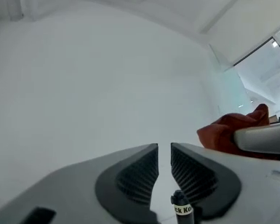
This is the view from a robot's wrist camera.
[request] If I'm looking through this camera, how far away is the cloth at [219, 133] (centimetres)?
[reply] Approx. 11.3 centimeters.
[request] Depth to the spot at [115, 142], please. I need it in centimetres.
[reply] Approx. 57.6 centimeters.
[request] In terms of depth, which comes first from the camera: the spot at [101, 51] or the spot at [197, 0]?
[reply] The spot at [101, 51].
[request] Is the spot at [216, 97] located more distant from the camera compared to the spot at [164, 187]? Yes or no?
[reply] Yes.
[request] What is the distance between the camera and the spot at [105, 31] (centimetres)?
[reply] Approx. 77.2 centimeters.
